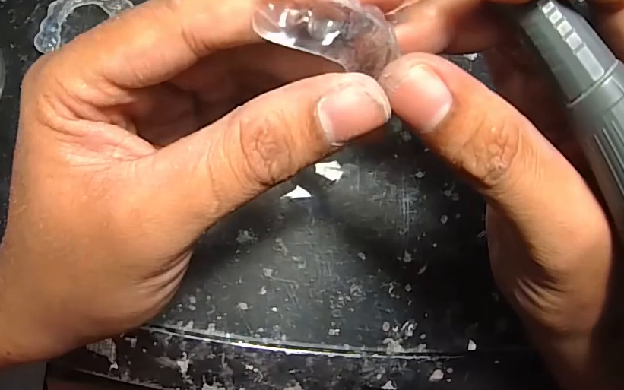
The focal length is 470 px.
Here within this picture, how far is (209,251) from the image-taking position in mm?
220

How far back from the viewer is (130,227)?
10.3 cm

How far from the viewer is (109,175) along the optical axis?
107mm

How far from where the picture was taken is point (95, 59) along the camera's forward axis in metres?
0.098

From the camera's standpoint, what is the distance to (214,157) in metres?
0.103

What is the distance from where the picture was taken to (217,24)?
9.4cm

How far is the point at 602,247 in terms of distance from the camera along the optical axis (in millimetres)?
108

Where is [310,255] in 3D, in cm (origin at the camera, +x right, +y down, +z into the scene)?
(0.0, 2.9, 22.6)

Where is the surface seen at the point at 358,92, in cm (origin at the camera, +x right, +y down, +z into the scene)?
(1.0, -2.2, 9.9)

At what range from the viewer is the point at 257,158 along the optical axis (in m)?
0.103

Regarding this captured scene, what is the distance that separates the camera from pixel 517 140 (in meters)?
0.101

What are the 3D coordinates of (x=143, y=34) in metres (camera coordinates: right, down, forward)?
(-0.037, -0.035, 0.094)
